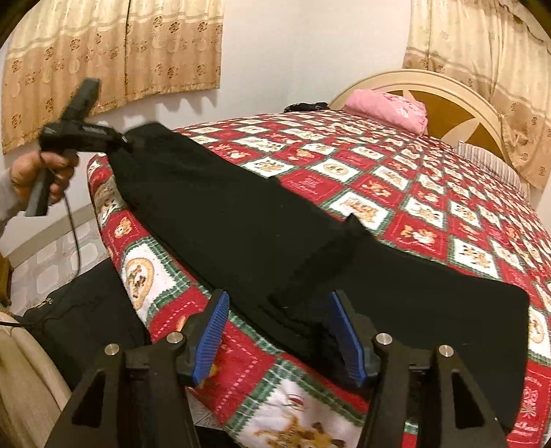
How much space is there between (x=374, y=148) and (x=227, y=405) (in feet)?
2.173

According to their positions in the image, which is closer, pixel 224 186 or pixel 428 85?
pixel 224 186

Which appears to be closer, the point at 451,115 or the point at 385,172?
the point at 385,172

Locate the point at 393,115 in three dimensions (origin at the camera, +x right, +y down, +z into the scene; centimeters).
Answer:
(74.5, -70.1, 117.5)

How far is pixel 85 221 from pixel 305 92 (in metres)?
2.171

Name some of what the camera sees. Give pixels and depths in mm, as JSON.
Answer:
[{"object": "pants", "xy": [238, 217], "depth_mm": 238}]

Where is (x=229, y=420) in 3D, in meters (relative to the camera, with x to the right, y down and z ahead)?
(-0.029, 0.121, 0.098)

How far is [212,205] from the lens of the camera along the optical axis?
25.3 cm

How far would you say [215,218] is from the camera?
9.31 inches

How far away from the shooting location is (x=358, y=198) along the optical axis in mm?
337

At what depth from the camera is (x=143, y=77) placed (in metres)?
0.942

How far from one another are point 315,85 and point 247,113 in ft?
2.312

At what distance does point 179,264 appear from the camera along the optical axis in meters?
0.196

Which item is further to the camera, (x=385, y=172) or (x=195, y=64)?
(x=195, y=64)

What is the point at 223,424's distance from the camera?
0.317ft

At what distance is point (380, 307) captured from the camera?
14.8 centimetres

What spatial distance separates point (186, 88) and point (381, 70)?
151.9 cm

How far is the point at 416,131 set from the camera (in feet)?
3.677
